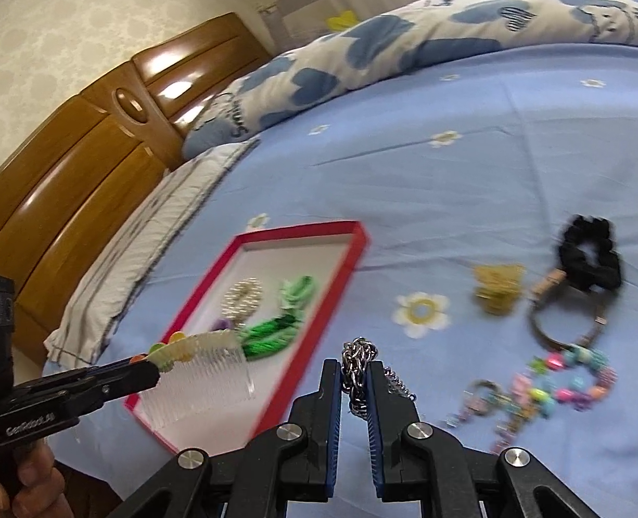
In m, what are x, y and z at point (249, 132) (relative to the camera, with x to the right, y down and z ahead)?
(-0.226, -0.402, 0.946)

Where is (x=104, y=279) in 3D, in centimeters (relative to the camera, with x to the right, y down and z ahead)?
(-47.5, 3.3, 59.1)

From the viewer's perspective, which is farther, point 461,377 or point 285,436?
point 461,377

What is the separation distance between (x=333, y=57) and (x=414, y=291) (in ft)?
2.591

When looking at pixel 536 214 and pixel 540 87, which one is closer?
pixel 536 214

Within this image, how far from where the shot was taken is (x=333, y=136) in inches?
24.73

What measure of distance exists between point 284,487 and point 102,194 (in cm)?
113.4

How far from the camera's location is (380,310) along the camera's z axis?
0.271 meters

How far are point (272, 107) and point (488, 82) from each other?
61.1 centimetres

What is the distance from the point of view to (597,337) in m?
0.151

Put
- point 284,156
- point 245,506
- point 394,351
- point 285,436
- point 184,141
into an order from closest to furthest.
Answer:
point 245,506
point 285,436
point 394,351
point 284,156
point 184,141

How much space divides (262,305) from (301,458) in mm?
297

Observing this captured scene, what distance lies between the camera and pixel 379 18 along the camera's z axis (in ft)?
2.393

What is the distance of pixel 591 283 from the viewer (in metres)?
0.162

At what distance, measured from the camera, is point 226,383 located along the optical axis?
0.196 metres

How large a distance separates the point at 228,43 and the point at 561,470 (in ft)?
6.030

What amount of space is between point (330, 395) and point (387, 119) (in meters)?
0.583

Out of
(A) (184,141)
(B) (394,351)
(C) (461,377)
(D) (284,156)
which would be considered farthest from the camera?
(A) (184,141)

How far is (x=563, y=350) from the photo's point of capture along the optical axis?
160 millimetres

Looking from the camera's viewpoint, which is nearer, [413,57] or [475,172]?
[475,172]

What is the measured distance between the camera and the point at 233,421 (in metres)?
0.255

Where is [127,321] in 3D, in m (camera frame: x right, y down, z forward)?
(-0.373, 0.110, 0.532)

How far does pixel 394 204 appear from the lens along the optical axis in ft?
1.216
